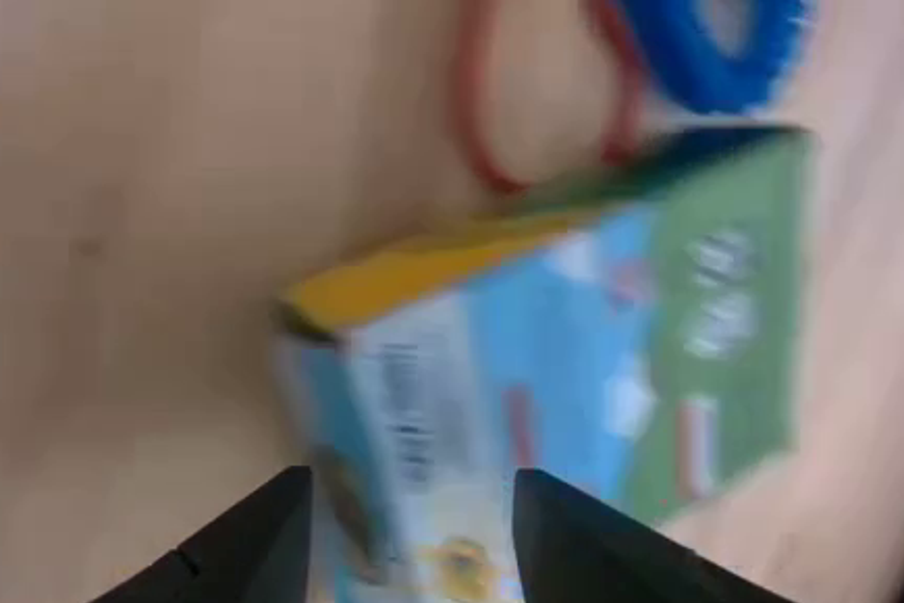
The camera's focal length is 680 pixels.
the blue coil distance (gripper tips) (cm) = 10.3
